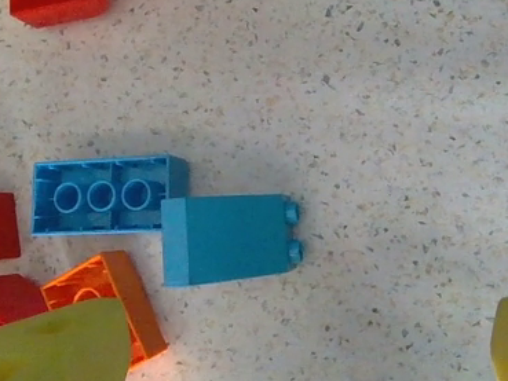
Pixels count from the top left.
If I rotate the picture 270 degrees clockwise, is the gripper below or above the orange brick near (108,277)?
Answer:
Above.
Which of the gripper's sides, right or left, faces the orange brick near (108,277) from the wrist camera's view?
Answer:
Left.
